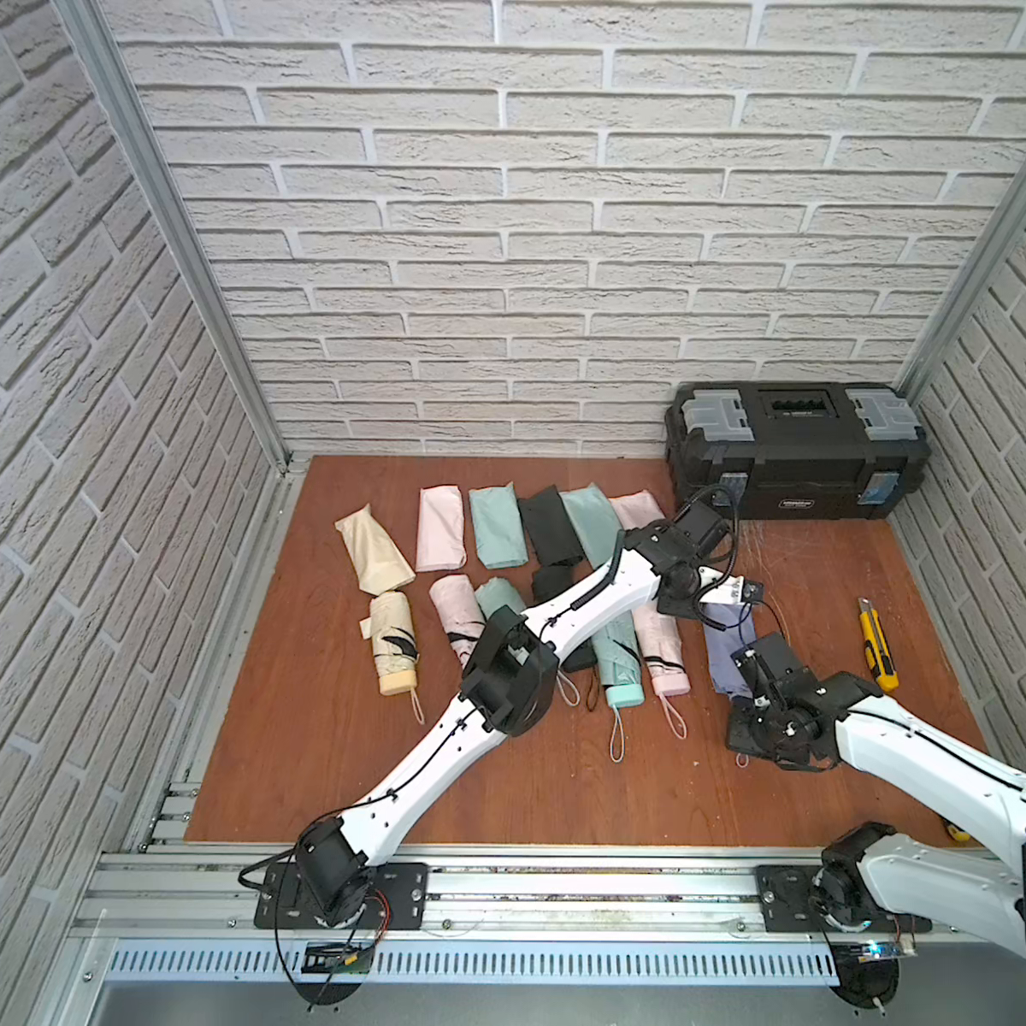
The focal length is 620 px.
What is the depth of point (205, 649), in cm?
101.5
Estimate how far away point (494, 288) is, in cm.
100.2
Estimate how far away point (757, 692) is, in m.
0.71
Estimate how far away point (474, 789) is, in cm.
84.1
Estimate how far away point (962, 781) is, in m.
0.49
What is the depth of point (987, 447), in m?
0.94
